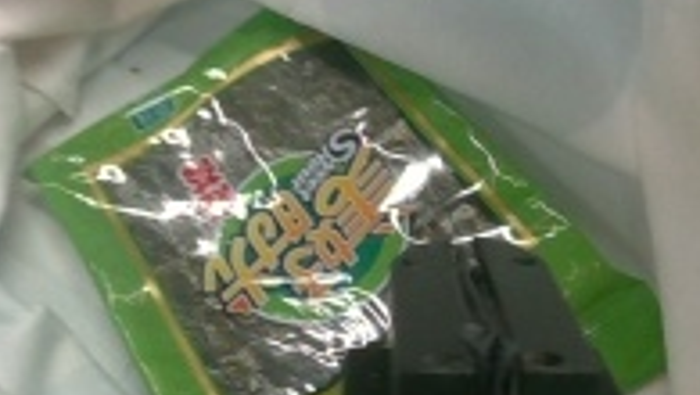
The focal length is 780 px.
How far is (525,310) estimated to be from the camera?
0.086 metres

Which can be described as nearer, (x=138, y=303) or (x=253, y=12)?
(x=138, y=303)

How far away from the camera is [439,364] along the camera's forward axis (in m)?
0.078

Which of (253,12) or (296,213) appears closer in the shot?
(296,213)

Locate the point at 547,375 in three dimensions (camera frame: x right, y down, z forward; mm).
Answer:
(19, 17, 73)

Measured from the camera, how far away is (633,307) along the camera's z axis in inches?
6.91

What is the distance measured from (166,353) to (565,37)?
0.410 ft

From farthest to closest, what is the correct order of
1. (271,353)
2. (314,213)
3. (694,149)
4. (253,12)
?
(253,12), (314,213), (271,353), (694,149)

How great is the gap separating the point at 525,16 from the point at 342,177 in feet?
0.203

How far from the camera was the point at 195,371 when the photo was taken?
0.184 m

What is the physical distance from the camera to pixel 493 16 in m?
0.199

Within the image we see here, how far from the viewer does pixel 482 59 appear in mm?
204

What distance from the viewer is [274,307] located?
19.2cm

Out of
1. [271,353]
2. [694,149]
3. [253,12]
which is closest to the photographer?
[694,149]

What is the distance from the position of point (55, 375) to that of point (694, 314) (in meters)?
0.155

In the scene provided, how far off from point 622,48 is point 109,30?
158 mm

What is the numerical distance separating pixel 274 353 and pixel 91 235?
0.203 ft

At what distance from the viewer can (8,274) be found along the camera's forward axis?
0.747 ft

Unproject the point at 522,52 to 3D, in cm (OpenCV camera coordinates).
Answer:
(4.4, -3.7, 20.0)

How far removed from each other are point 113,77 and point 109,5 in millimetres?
29

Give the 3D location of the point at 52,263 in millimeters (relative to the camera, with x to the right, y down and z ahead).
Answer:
(-86, 20, 232)

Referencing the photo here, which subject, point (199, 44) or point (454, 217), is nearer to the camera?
point (454, 217)

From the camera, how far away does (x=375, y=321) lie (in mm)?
185
